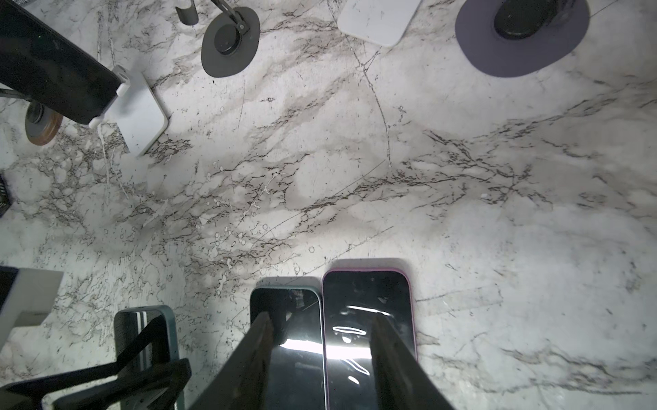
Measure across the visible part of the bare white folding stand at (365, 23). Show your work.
Actual size: about 6.6 cm
Opposite edges: (337, 23), (408, 23)
Size in pixels = 408 - 337 = 71 px
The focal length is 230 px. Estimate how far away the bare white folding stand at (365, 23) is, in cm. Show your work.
Depth = focal length * actual size / size in pixels = 230 * 6.6 / 71 = 21.4 cm
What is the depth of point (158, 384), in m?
0.166
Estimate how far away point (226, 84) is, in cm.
26.8
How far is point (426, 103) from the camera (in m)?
0.195
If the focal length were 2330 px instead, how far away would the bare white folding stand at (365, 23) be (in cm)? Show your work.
Depth = focal length * actual size / size in pixels = 2330 * 6.6 / 71 = 216.6 cm
